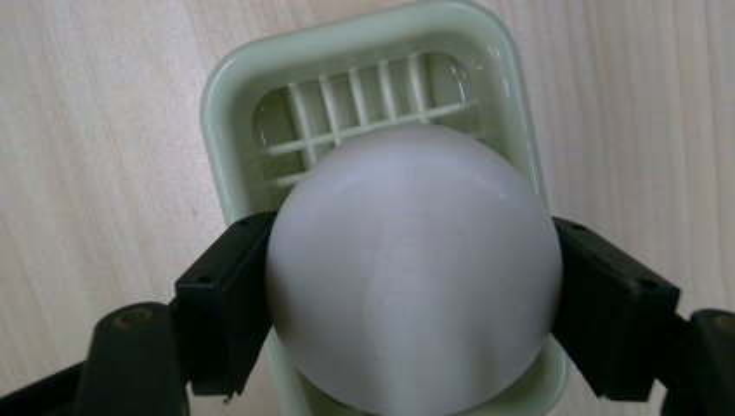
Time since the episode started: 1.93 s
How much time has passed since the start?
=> 1.93 s
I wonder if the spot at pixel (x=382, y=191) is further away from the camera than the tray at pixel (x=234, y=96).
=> No
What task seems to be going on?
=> The gripper seems to be placing a round white object in a green dish or picking it up from there.
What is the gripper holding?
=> It is holding a smooth, round, whitish object between its black fingers.
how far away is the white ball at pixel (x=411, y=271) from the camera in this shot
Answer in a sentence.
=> The camera sees the white ball at pixel (x=411, y=271) at a depth of 7.0 cm.
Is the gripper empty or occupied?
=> The gripper is occupied.
